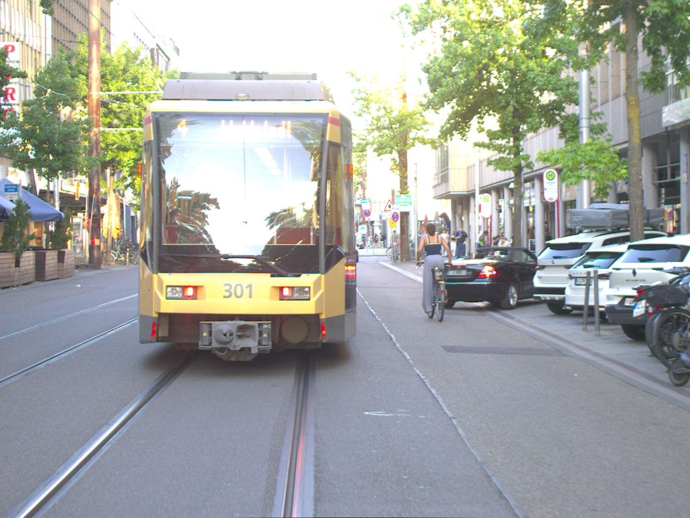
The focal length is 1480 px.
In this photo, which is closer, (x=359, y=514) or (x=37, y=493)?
(x=359, y=514)

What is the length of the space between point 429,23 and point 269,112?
75.9ft

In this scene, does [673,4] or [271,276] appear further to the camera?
[673,4]

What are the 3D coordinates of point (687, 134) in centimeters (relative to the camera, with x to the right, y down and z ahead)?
(934, -338, 4030)

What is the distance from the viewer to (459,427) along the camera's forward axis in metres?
11.9

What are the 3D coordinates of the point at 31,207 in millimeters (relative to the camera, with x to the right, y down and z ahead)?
(-9198, -1483, 43344)

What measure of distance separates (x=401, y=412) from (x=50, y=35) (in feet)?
210

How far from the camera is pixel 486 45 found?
120 feet

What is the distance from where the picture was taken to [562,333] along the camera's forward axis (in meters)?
24.6

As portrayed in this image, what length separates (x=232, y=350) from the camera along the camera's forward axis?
15044mm

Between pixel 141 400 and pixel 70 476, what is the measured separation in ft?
13.7

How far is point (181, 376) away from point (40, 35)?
5792 cm

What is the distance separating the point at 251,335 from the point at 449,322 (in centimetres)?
1199

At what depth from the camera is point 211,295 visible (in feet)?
50.5

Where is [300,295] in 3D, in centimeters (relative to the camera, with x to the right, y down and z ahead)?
(-47, 38, 1549)

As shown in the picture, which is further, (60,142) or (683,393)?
(60,142)

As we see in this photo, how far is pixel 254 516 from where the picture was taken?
26.3 ft

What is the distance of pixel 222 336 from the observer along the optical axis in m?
15.0

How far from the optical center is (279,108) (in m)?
16.1

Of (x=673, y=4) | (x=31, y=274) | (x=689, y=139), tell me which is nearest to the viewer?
(x=673, y=4)

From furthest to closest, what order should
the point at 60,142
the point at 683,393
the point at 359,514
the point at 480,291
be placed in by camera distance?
the point at 60,142 → the point at 480,291 → the point at 683,393 → the point at 359,514

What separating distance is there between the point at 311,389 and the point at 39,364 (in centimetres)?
459

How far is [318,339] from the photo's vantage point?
1632 cm
